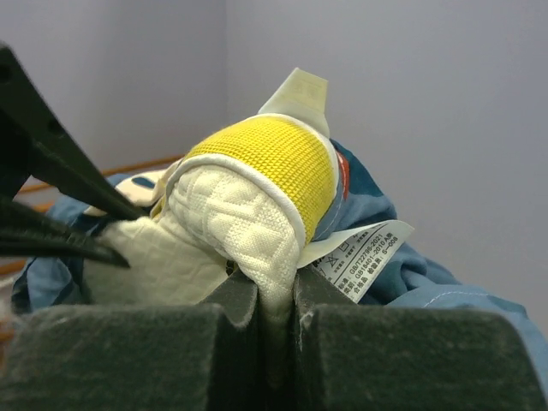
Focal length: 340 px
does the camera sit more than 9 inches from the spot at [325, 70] Yes.
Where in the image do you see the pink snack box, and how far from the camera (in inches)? Can't see any pink snack box.
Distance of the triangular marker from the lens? Not in frame.
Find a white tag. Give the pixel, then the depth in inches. [354, 248], 5.3 inches
